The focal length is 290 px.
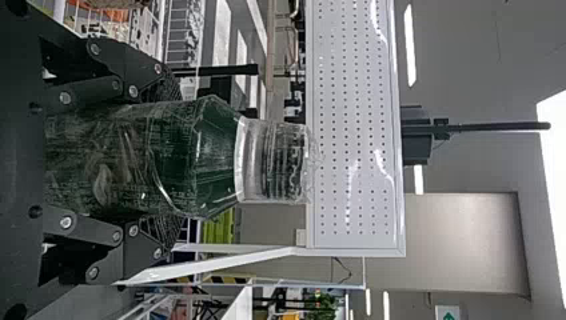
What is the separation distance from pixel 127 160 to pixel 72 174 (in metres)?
0.03

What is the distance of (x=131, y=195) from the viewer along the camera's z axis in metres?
0.12

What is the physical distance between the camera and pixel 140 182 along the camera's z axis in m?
0.11

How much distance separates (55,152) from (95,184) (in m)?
0.02

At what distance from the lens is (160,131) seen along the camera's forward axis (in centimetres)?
11.1

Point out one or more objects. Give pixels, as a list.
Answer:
- clear plastic bottle (200, 160)

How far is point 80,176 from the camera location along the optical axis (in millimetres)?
121

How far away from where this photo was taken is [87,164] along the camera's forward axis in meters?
0.12

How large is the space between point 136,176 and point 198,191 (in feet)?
0.09

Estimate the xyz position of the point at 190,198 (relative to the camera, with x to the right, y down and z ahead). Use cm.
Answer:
(-3.7, 1.5, 11.1)

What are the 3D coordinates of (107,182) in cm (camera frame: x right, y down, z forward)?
(-7.4, 1.0, 11.9)

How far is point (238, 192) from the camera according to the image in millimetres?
118

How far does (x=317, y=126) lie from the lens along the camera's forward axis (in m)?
0.59

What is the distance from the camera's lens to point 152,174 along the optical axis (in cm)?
11.1

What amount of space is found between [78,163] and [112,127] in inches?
0.90
